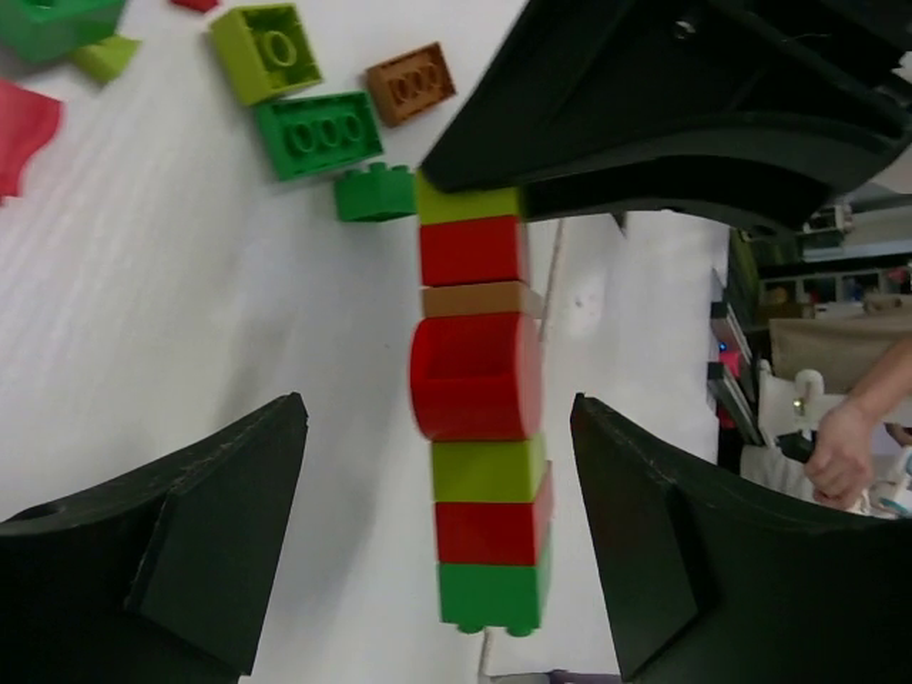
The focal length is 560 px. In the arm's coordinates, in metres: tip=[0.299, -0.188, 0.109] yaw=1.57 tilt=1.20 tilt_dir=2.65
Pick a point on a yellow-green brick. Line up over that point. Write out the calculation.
Yellow-green brick: at (438, 207)
Where the gripper would land: (222, 408)
Error right in the picture ≈ 0.013 m
Error up in the picture ≈ 0.062 m
Picture right, in the arm's axes = (cos(yaw), sin(yaw)) = (cos(1.57), sin(1.57)) = (0.001, 1.000)
Picture up, in the arm's axes = (-sin(yaw), cos(yaw)) = (-1.000, 0.001)
Move = error right × picture right + error up × picture up = 0.013 × (0.001, 1.000) + 0.062 × (-1.000, 0.001) = (-0.062, 0.013) m
New position = tip + move = (0.299, -0.188) + (-0.062, 0.013) = (0.237, -0.175) m
Length of the move = √((-0.062)² + 0.013²) = 0.063 m
Lined up before moving (within 0.02 m)? 0.063 ≥ 0.02, so no
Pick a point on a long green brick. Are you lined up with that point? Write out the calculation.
Long green brick: at (482, 597)
Where the gripper would land: (222, 408)
Error right in the picture ≈ 0.029 m
Error up in the picture ≈ -0.058 m
Picture right, in the arm's axes = (cos(yaw), sin(yaw)) = (cos(1.57), sin(1.57)) = (0.001, 1.000)
Picture up, in the arm's axes = (-sin(yaw), cos(yaw)) = (-1.000, 0.001)
Move = error right × picture right + error up × picture up = 0.029 × (0.001, 1.000) + (-0.058) × (-1.000, 0.001) = (0.058, 0.029) m
New position = tip + move = (0.299, -0.188) + (0.058, 0.029) = (0.357, -0.159) m
Length of the move = √(0.058² + 0.029²) = 0.065 m
Lined up (within 0.02 m)? 0.065 ≥ 0.02, so no
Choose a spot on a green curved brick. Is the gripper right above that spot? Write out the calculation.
Green curved brick: at (43, 29)
Where the gripper would land: (222, 408)
Error right in the picture ≈ -0.072 m
Error up in the picture ≈ 0.107 m
Picture right, in the arm's axes = (cos(yaw), sin(yaw)) = (cos(1.57), sin(1.57)) = (0.001, 1.000)
Picture up, in the arm's axes = (-sin(yaw), cos(yaw)) = (-1.000, 0.001)
Move = error right × picture right + error up × picture up = -0.072 × (0.001, 1.000) + 0.107 × (-1.000, 0.001) = (-0.107, -0.072) m
New position = tip + move = (0.299, -0.188) + (-0.107, -0.072) = (0.192, -0.260) m
Length of the move = √((-0.107)² + (-0.072)²) = 0.129 m
Lined up (within 0.02 m)? 0.129 ≥ 0.02, so no
